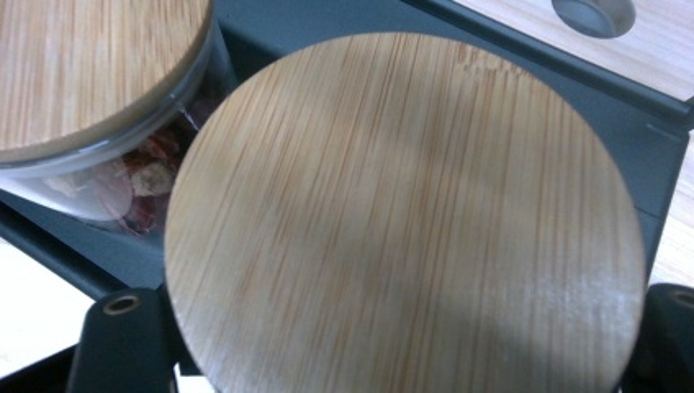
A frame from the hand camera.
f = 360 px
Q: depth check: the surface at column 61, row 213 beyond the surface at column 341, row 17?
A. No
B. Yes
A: A
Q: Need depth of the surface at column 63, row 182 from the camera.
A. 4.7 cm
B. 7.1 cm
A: B
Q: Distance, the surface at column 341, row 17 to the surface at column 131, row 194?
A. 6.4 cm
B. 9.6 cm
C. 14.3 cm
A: C
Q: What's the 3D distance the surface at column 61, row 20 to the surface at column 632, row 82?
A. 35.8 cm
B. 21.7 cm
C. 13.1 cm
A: B
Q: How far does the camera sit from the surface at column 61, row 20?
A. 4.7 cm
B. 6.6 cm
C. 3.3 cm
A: B
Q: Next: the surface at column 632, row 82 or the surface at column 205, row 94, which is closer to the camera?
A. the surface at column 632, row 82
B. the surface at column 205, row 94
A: B
